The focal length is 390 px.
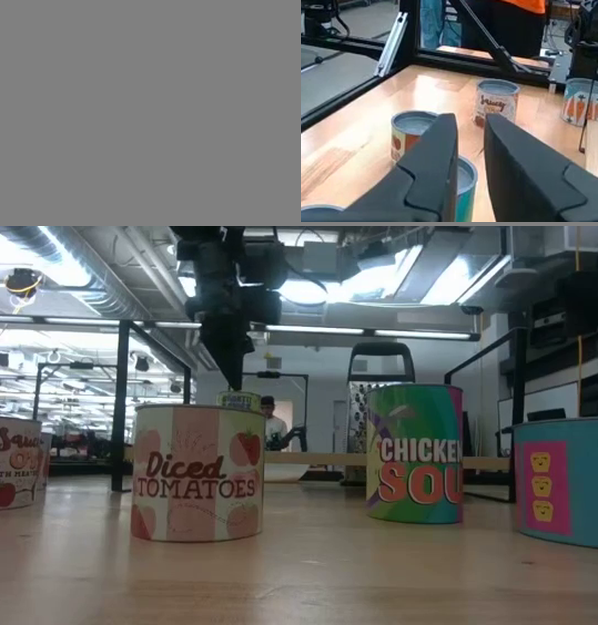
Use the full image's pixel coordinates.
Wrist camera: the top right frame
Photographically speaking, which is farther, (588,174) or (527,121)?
(527,121)

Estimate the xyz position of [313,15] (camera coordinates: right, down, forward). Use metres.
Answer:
(-0.315, -0.222, 0.864)

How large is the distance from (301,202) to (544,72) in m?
0.540

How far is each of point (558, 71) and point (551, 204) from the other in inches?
28.17

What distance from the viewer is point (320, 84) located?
3.084m

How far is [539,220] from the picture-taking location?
0.069m

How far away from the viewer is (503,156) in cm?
8.7

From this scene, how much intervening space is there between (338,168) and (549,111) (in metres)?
0.362

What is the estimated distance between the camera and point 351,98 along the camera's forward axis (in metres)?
0.623

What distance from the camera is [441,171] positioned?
70mm

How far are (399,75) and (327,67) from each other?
114.47 inches

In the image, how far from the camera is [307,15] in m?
0.864

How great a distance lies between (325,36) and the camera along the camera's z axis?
2.910 feet

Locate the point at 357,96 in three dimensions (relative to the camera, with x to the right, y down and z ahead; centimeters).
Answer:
(-15.3, -2.5, 63.3)

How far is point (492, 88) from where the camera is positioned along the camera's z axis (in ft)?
1.939

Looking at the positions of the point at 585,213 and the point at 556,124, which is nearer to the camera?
the point at 585,213

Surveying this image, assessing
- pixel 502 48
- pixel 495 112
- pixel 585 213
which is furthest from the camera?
pixel 502 48

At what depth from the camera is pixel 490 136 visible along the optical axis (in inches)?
3.78

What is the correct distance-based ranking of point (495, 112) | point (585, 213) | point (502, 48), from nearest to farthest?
point (585, 213), point (495, 112), point (502, 48)

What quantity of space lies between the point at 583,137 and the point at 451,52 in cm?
40.1

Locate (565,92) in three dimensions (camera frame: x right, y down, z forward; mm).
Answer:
(182, -29, 609)

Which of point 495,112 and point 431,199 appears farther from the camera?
point 495,112

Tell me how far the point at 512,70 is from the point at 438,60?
0.509ft
